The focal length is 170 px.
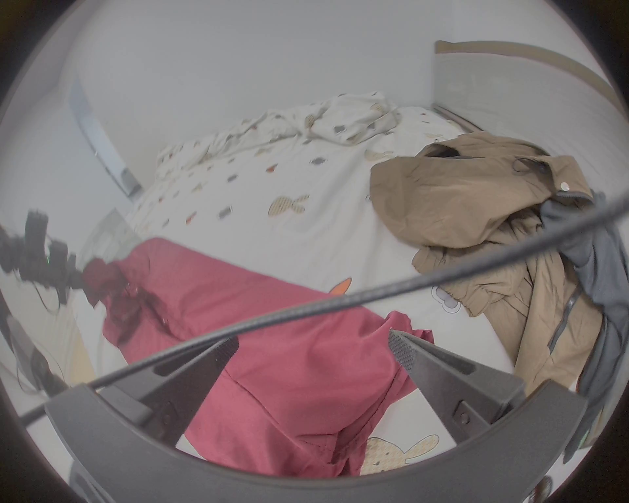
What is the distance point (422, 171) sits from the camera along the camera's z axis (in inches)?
8.40

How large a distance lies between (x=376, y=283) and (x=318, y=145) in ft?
1.464

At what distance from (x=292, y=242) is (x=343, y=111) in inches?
20.32

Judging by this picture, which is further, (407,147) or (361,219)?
(407,147)

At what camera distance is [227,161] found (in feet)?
2.404

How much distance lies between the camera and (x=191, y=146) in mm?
888

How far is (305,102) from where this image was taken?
0.754 m

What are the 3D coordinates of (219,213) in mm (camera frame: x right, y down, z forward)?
(-341, -140, 555)

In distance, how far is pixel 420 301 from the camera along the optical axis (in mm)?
173

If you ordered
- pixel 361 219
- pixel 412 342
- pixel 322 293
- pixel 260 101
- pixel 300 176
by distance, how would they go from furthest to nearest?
1. pixel 260 101
2. pixel 300 176
3. pixel 361 219
4. pixel 322 293
5. pixel 412 342

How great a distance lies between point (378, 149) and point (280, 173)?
12.29 inches

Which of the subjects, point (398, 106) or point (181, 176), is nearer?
point (398, 106)

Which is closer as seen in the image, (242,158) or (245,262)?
(245,262)

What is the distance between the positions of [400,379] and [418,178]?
25.8cm

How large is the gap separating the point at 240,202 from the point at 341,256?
16.96 inches

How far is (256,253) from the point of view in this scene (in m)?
0.342

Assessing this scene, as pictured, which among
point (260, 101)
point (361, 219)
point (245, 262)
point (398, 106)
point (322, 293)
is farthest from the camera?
point (260, 101)

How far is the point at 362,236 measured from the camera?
0.258 meters

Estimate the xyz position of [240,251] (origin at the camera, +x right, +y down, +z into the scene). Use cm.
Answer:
(-16.6, -0.4, 36.9)

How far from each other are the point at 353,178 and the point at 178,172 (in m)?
1.392

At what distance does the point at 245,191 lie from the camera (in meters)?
0.562

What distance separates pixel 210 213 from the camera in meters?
0.597

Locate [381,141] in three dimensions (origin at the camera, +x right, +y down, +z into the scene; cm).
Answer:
(19.4, -31.7, 41.3)
